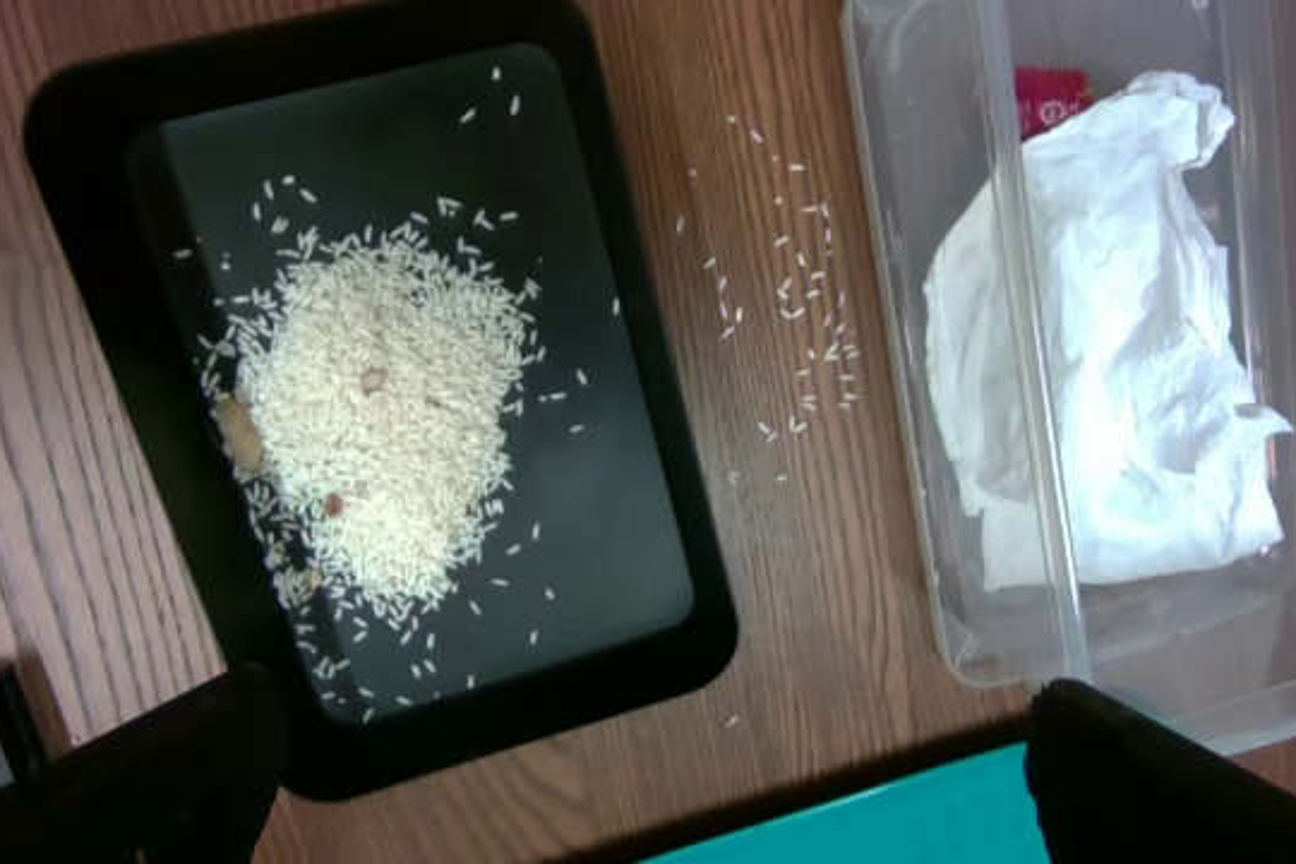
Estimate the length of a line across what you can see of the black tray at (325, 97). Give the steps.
True size ≈ 20.7 cm
Opposite edges: (145, 452), (652, 296)
Apparent size = √((652 - 145)² + (452 - 296)²) = 530 px
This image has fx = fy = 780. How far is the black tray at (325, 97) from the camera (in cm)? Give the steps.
Distance = focal length × true size / apparent size = 780 × 20.7 / 530 = 30.5 cm
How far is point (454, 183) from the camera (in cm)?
30.2
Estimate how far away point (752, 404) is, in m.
0.34
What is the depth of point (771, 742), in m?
0.36
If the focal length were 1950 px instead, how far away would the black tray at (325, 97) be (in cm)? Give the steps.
Distance = focal length × true size / apparent size = 1950 × 20.7 / 530 = 76.2 cm
